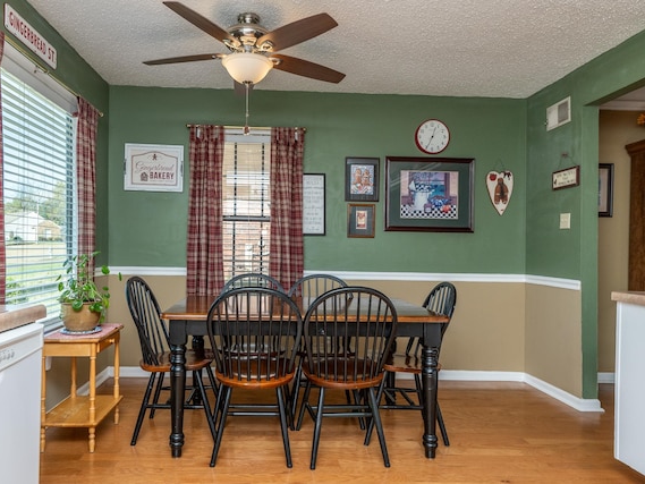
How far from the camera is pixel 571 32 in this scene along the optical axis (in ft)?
9.99

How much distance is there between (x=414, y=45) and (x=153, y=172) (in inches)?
96.9

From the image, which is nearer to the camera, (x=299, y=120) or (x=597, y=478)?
(x=597, y=478)

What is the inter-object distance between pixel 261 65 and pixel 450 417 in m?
2.61

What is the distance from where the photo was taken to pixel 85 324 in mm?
2882

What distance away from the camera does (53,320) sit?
3330mm

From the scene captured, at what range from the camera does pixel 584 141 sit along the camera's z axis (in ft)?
11.8

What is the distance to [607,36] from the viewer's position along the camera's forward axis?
10.1 feet

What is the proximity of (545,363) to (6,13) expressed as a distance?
446cm

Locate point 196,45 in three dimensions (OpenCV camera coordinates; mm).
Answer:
(-883, -1380, 3432)

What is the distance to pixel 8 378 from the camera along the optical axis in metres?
1.57

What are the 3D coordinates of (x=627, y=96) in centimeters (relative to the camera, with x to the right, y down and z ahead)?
(260, -124, 404)

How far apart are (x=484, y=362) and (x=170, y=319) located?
2.97 m

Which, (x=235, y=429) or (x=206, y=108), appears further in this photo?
(x=206, y=108)

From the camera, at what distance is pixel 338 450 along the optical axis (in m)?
2.77

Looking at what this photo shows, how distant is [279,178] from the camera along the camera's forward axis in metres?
4.26

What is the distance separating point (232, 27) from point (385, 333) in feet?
6.22

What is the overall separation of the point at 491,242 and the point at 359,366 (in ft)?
7.28

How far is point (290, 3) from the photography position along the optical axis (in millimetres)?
2771

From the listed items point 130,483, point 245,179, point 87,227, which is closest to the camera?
point 130,483

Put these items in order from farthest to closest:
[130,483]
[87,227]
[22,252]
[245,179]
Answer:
[245,179]
[87,227]
[22,252]
[130,483]

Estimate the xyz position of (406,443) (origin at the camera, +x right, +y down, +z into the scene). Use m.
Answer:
(0.50, 1.21, 2.88)
